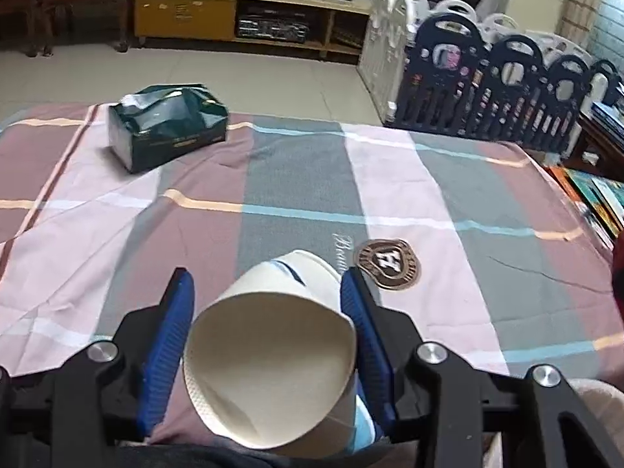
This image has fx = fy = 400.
Question: Does dragging the tissue box near (169, 127) leftward take it away from the middle of the image?
Answer: Yes

Question: Suppose the image is cut in two down the middle and only the left piece is saved. Is the tissue box near (169, 127) in the saved piece?
Answer: Yes

